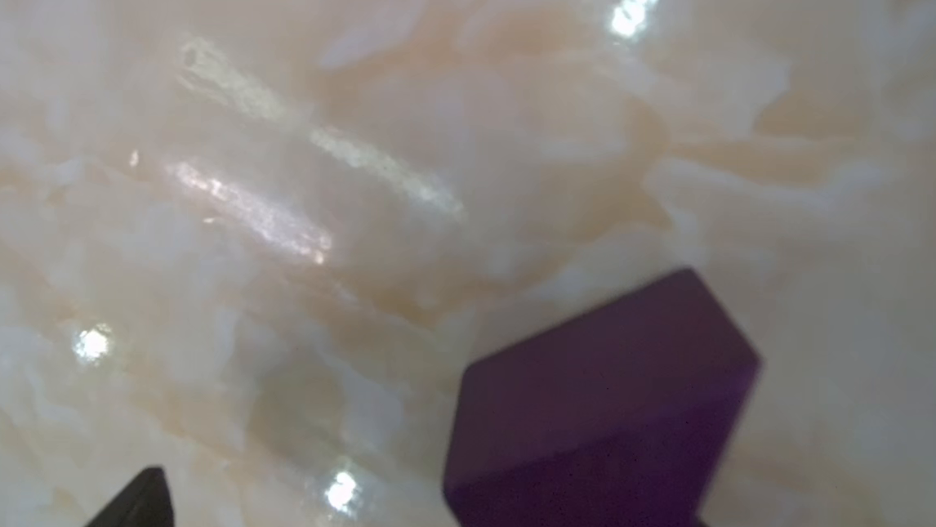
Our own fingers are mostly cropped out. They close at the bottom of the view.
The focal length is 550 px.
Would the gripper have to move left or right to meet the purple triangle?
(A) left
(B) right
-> (B) right
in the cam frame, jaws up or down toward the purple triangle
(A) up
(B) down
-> (A) up
